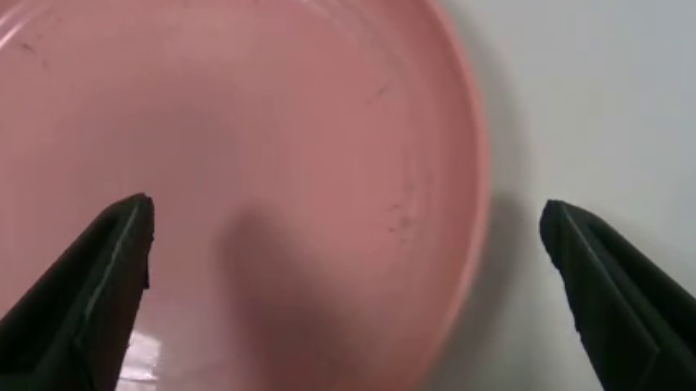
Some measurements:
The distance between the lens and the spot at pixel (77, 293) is 8.9 cm.
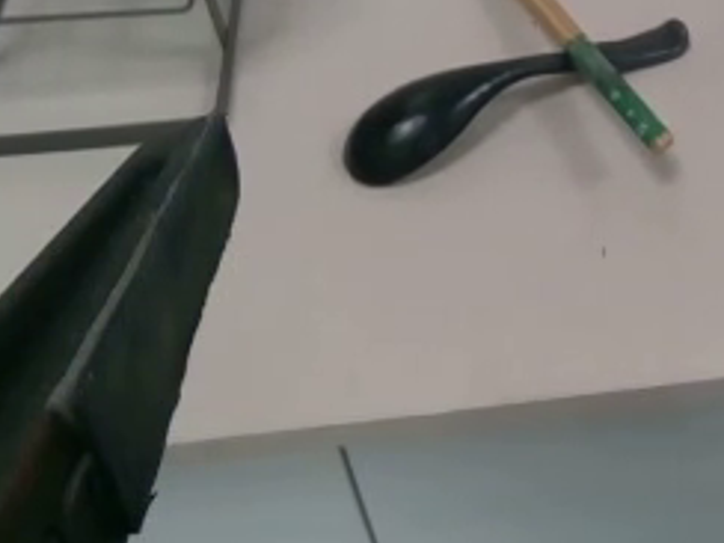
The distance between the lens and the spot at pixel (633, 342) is 33.8 cm.
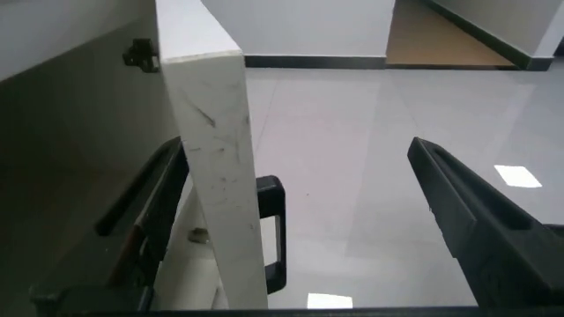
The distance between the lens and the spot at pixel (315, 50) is 142.0 cm.
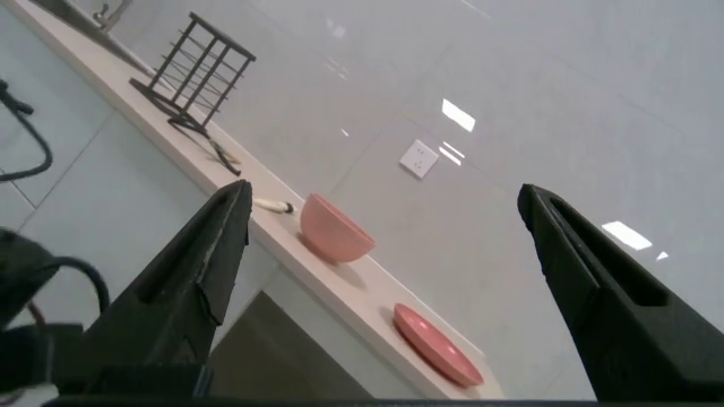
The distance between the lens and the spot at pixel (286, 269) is 50.6 cm.
